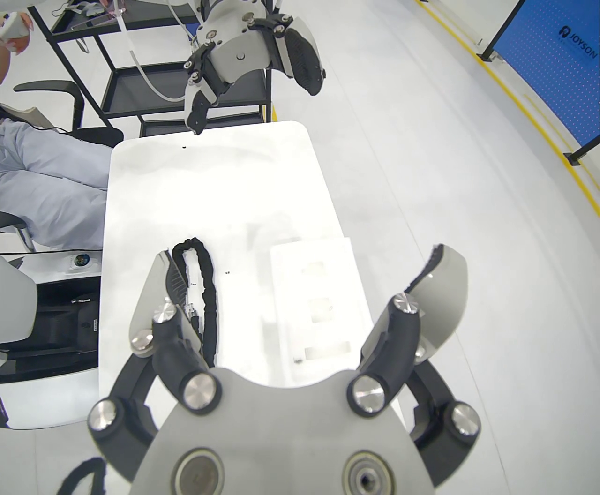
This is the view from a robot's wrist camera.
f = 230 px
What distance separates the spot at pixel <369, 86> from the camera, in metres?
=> About 1.766 metres
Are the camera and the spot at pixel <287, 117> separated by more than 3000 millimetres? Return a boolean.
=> False
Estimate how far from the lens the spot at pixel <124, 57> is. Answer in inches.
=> About 66.8 inches
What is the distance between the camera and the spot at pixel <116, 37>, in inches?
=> About 71.3 inches
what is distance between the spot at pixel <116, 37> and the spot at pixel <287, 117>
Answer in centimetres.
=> About 183.5 centimetres
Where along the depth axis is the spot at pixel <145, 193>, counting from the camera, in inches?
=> About 23.2 inches
